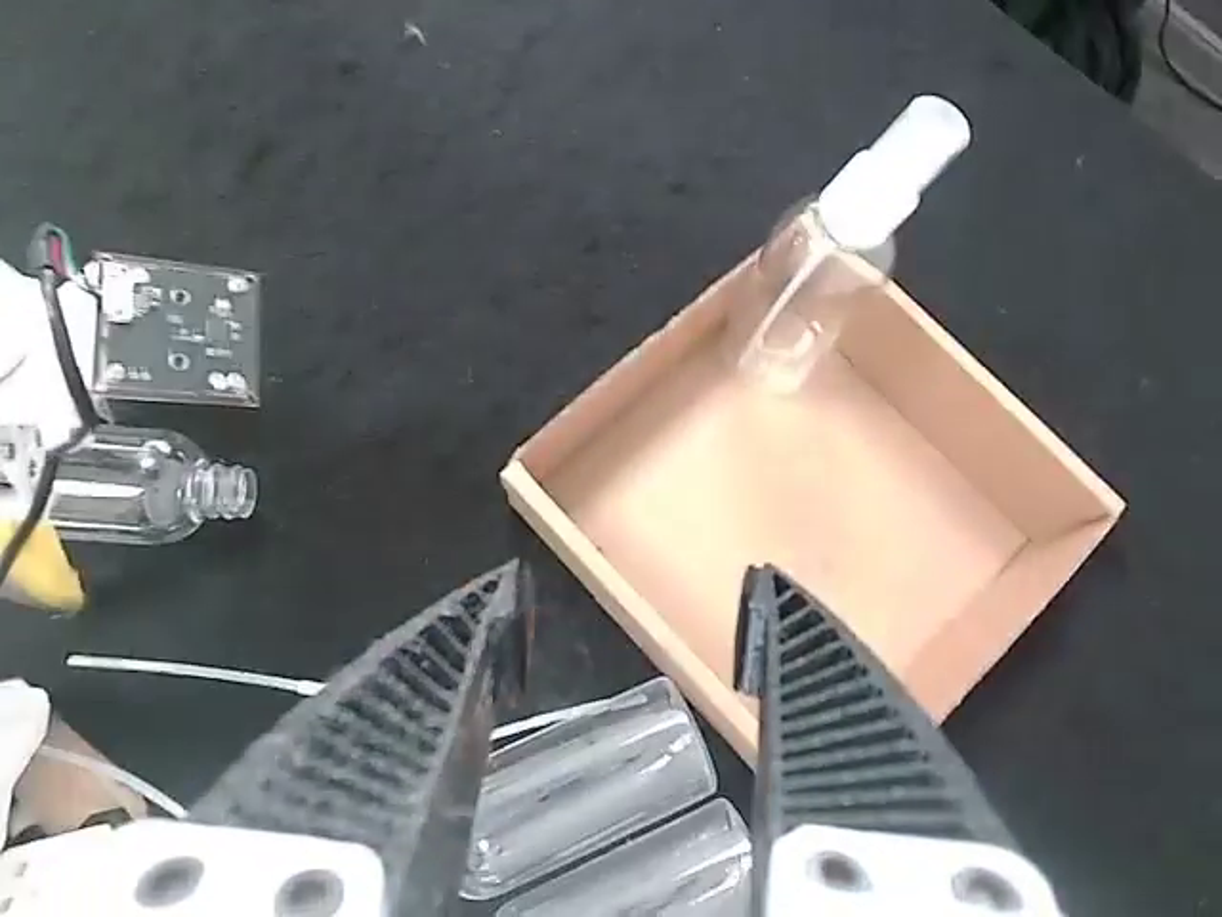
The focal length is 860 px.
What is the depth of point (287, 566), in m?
0.326
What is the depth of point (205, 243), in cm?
35.4
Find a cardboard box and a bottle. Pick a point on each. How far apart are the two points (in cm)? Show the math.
Cardboard box: pixel (902, 486), depth ≈ 33.9 cm
Bottle: pixel (138, 486), depth ≈ 30.4 cm
Offset across the image ≈ 27.9 cm
Depth offset = 33.9 − 30.4 = 3.5 cm
Distance = √(offset across the image² + depth offset²) = √(27.9² + 3.5²) = 28.1 cm
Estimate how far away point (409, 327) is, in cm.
34.9
